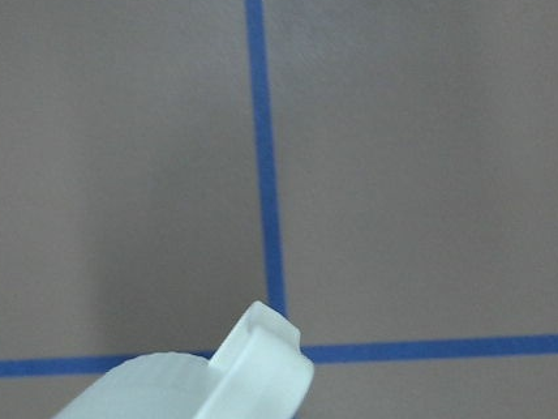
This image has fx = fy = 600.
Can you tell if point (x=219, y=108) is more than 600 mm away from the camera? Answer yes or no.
no
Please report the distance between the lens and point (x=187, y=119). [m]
about 0.367 m
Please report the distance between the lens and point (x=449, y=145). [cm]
about 35.1 cm
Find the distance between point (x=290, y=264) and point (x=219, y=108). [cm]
about 10.3 cm
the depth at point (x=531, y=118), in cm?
about 34.8 cm
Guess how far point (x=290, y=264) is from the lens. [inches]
about 14.0 in
